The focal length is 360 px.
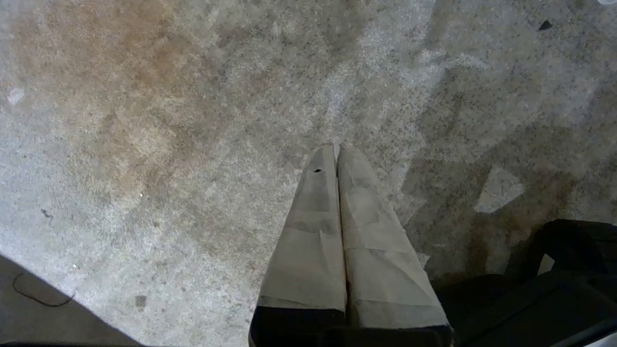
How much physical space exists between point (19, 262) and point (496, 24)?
0.757 metres

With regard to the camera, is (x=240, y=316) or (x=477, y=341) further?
(x=240, y=316)

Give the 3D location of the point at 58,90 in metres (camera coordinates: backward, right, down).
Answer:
(-0.473, -0.337, -0.111)

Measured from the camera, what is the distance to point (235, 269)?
0.534 metres

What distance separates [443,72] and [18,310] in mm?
735

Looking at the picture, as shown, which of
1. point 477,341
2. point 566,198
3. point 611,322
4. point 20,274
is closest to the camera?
point 611,322

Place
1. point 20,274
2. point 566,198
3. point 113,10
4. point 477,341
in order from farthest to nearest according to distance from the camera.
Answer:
point 20,274 > point 566,198 > point 113,10 > point 477,341

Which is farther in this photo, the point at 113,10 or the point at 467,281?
the point at 467,281

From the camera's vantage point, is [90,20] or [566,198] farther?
[566,198]

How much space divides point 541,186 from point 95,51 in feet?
2.023

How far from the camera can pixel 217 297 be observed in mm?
548

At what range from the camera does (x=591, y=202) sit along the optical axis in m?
0.493

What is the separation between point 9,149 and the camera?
0.496m

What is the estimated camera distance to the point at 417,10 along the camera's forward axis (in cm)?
43.7

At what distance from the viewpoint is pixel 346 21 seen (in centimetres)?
44.2

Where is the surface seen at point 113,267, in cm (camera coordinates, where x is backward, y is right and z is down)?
(-54.0, -29.8, 14.5)

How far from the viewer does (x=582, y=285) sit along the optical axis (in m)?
0.304

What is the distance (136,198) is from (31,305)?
0.886ft

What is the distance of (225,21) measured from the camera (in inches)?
17.51

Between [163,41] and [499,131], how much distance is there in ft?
1.468

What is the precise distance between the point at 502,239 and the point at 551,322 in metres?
0.234

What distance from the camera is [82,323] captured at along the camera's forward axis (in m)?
0.569

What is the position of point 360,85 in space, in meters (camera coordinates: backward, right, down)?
(-0.461, 0.066, -0.112)
